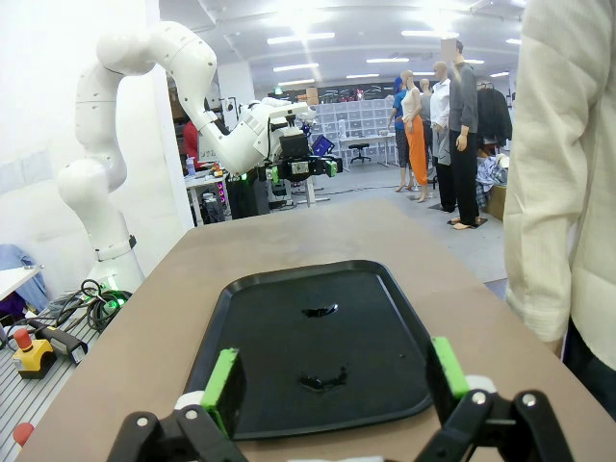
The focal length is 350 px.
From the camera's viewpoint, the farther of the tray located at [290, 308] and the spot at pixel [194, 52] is the spot at pixel [194, 52].
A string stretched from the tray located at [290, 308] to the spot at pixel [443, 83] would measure 353.5 centimetres.
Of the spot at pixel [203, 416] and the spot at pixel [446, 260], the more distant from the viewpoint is the spot at pixel [446, 260].
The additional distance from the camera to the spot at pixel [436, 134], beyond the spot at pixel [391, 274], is 301.0 centimetres.
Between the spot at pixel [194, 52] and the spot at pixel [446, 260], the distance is 61.0 centimetres.
